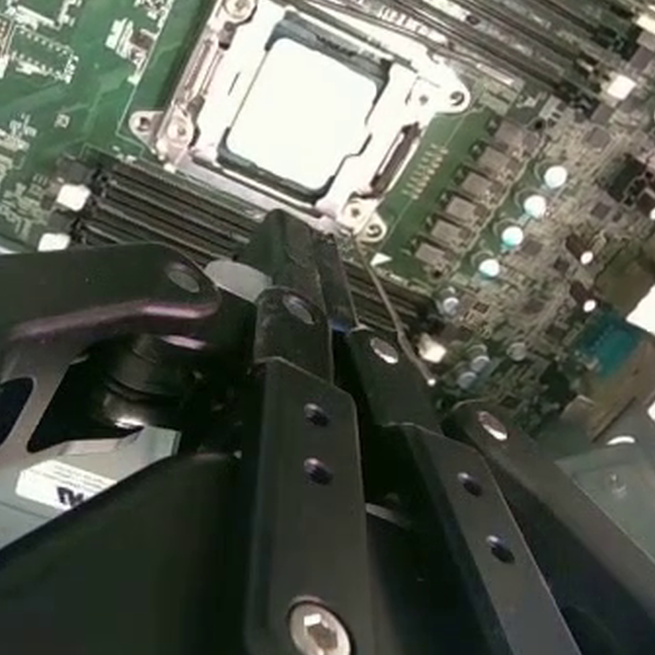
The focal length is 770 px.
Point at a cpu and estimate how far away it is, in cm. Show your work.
Location: (301, 106)
Opposite edges: (275, 176), (333, 59)
Span in pixels = √((333 - 275)² + (176 - 59)²) = 131 px
Physical span ≈ 4.4 cm
Distance = focal length · physical span / span in pixels = 770 · 4.4 / 131 = 25.9 cm
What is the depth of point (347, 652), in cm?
6.3
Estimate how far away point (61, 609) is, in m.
0.063
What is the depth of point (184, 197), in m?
0.285
